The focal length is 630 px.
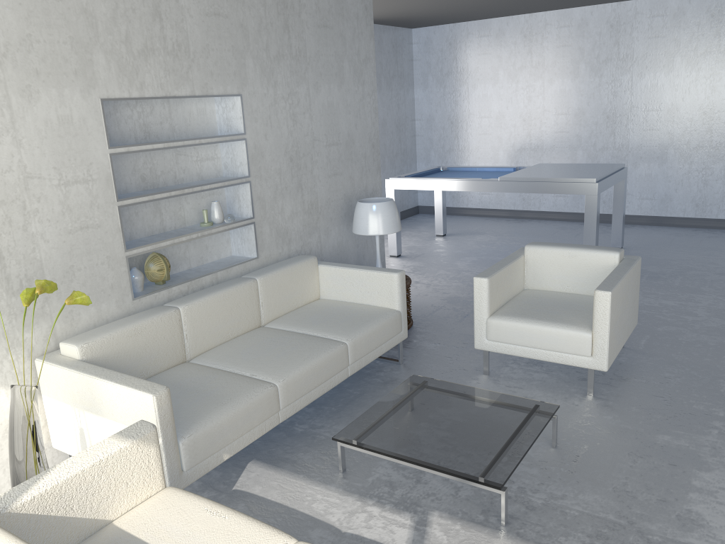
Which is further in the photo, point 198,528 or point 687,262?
point 687,262

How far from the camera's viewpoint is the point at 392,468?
281 cm

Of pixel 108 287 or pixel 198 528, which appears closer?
pixel 198 528

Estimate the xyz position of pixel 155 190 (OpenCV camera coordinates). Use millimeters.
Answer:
(-1112, -435, 3371)

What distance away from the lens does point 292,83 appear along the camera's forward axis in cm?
403

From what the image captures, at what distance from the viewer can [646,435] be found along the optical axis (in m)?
2.95

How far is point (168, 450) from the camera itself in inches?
94.2

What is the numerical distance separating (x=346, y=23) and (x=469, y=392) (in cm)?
280

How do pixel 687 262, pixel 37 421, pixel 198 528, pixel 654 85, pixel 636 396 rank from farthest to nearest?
pixel 654 85
pixel 687 262
pixel 636 396
pixel 37 421
pixel 198 528

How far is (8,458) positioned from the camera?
8.92 feet

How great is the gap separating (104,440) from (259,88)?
2.43 meters

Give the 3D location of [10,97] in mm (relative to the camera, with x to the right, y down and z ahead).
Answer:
(-1447, -718, 2584)

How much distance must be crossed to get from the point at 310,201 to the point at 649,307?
2.62m

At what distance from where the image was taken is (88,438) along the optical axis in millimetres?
2645

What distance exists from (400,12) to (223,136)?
13.0ft

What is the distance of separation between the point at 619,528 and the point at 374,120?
3417 millimetres

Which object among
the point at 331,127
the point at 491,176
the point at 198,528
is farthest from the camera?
the point at 491,176

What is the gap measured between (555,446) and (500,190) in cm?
329

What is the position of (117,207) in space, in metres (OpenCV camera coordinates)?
(-1.19, -0.31, 3.05)

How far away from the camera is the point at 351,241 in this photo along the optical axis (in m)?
4.77

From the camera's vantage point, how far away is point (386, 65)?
26.1 feet

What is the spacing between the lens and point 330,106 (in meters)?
4.38

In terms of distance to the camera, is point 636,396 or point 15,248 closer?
point 15,248
